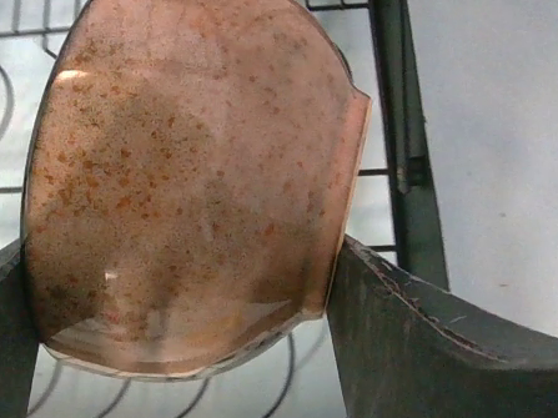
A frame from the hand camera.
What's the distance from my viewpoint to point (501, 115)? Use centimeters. 29.3
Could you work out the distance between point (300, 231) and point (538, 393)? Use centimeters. 6.3
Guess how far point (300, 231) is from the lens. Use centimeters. 11.8
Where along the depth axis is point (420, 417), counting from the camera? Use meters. 0.090
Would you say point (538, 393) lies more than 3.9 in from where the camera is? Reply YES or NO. NO
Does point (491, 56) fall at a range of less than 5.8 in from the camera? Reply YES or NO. NO
